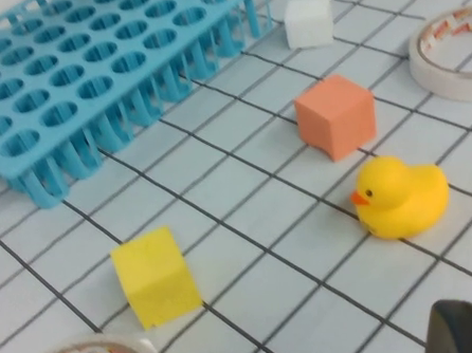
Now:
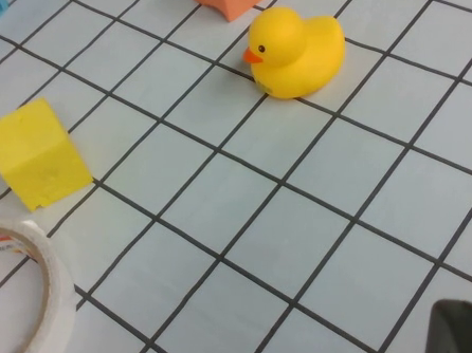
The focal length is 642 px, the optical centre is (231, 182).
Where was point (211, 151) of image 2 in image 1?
[315, 284]
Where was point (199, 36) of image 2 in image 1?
[305, 173]
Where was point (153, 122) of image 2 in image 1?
[261, 251]
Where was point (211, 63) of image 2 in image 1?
[316, 200]
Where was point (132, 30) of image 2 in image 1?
[244, 164]
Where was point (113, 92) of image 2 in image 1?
[225, 221]
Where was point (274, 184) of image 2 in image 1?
[377, 322]
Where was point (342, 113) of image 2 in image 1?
[445, 257]
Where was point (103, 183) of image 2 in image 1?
[212, 307]
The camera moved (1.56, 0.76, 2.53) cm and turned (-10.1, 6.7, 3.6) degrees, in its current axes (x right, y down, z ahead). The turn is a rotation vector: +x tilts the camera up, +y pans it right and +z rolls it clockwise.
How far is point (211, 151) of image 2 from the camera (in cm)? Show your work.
Match in image 1: (315, 284)
Lens distortion: small
Without the rotation = (315, 284) rotated by (10.1, -6.7, -3.6) degrees = (241, 167)
Shift in x = 241 − 211 = 30 px
Pixels from centre = 241 − 231 = 10 px
Depth = (focal length × move right − pixels from centre × move ahead) ÷ shift = (642 × 1.56 − 10 × 2.53) ÷ 30 = (1001.52 − 25.3) ÷ 30 = 976.22 ÷ 30 = 32.5 cm
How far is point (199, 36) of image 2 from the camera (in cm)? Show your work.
Match in image 1: (305, 173)
Lens distortion: small
Without the rotation = (305, 173) rotated by (10.1, -6.7, -3.6) degrees = (226, 56)
Shift in x = 226 − 199 = 27 px
Pixels from centre = 226 − 231 = -5 px
Depth = (focal length × move right − pixels from centre × move ahead) ÷ shift = (642 × 1.56 − (-5) × 2.53) ÷ 27 = (1001.52 − (-12.65)) ÷ 27 = 1014.17 ÷ 27 = 37.6 cm
